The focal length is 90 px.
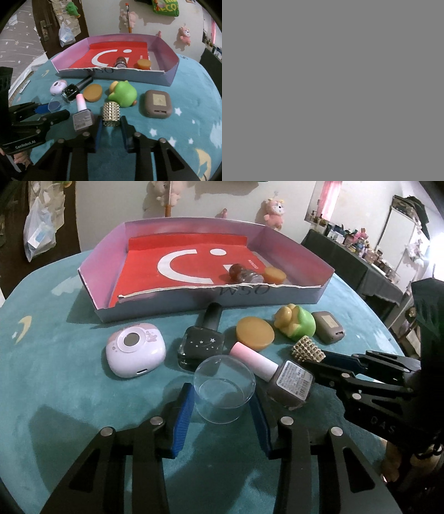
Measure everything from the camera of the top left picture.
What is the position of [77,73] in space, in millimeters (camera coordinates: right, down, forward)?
(-84, -57, 193)

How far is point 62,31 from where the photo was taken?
600 millimetres

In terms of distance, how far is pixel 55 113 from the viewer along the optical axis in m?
0.112

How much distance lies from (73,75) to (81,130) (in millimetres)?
154

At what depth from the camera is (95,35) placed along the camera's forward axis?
106.7cm

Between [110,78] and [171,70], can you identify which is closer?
[171,70]

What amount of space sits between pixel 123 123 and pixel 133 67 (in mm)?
159

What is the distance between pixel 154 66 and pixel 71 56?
11.02 inches

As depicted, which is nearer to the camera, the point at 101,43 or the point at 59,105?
the point at 59,105

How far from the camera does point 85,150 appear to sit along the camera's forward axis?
0.057 m

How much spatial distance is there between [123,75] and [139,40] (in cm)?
22.3

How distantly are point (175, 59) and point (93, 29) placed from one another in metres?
1.346

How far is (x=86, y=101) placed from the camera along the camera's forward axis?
0.160 m

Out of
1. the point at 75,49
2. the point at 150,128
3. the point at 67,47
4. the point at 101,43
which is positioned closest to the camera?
the point at 150,128

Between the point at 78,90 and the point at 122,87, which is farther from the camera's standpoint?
the point at 78,90

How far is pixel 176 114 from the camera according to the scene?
0.113 meters

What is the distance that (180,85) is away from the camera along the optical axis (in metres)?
0.152

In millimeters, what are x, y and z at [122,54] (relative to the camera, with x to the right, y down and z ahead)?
(41, -150, 273)

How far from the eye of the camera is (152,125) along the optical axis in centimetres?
11.3

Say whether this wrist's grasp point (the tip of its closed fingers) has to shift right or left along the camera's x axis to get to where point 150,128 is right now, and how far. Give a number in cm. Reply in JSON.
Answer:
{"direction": "right", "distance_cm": 5.7}

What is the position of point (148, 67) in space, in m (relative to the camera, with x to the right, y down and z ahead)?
(0.089, -0.070, 0.182)

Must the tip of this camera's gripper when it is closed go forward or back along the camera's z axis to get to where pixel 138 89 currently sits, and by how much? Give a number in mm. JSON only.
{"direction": "forward", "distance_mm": 32}

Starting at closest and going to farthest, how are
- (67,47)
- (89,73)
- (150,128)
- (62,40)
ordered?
(150,128)
(89,73)
(62,40)
(67,47)

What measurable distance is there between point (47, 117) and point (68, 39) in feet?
3.100

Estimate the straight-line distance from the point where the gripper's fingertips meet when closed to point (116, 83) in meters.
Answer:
0.060

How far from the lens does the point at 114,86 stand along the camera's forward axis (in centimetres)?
13.7

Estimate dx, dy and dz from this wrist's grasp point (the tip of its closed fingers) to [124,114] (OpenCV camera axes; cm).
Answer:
(2.0, -0.8, 0.3)
